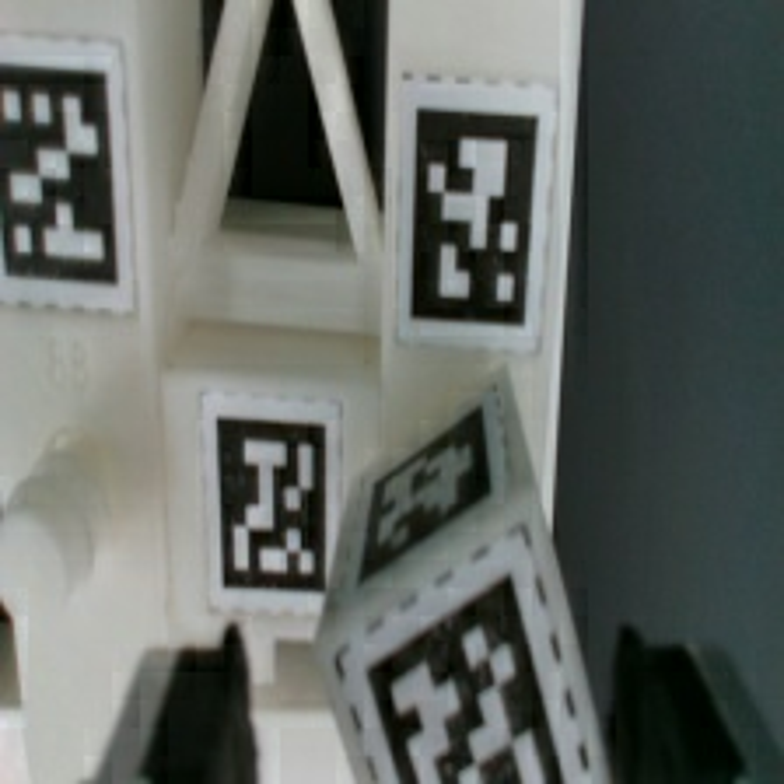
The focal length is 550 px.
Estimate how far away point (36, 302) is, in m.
0.10
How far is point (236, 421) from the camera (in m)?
0.10
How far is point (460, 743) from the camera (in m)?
0.07
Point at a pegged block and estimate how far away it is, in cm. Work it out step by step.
Position in the image: (446, 642)
Edges: (321, 638), (558, 579)
Span in pixels = sqrt((558 - 321)^2 + (638 - 579)^2) = 244 px
Actual span ≈ 3.0 cm
Distance = focal length * actual span / span in pixels = 550 * 3.0 / 244 = 6.8 cm
